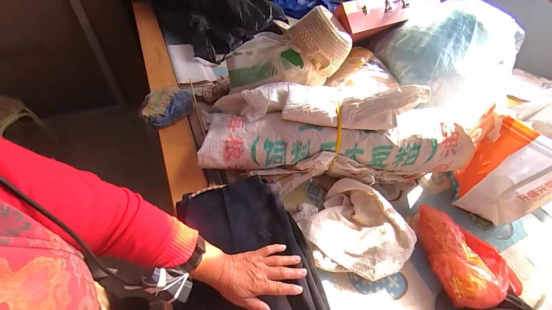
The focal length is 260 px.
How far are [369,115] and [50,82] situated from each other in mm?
2077

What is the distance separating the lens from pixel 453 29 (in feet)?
2.641

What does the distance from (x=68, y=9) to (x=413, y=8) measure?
5.697 ft

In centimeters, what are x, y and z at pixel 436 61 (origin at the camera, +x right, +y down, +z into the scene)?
(50.8, -29.8, 80.2)

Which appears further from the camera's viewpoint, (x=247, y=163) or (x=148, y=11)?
(x=148, y=11)

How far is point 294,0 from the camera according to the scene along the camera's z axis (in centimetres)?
154.2

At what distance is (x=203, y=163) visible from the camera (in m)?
0.641

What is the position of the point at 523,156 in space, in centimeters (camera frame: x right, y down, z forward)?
(56.6, 0.4, 58.1)

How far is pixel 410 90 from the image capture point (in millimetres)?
568

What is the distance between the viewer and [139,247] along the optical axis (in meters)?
0.359

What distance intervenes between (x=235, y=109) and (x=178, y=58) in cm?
48.6

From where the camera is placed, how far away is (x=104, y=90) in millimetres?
1788

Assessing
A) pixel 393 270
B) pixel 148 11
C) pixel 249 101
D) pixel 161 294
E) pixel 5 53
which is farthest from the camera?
pixel 5 53

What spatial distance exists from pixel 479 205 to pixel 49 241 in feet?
2.898

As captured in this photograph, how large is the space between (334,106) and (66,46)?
1.793 metres

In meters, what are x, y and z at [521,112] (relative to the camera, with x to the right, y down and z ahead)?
(0.663, -0.116, 0.682)

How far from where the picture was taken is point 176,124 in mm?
794

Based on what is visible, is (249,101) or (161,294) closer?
(161,294)

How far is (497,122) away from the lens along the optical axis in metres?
0.583

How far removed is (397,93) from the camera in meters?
0.583

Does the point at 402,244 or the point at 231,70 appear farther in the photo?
the point at 231,70

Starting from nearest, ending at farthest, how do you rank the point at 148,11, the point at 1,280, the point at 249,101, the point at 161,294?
the point at 1,280 < the point at 161,294 < the point at 249,101 < the point at 148,11

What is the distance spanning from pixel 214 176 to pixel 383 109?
1.537 ft
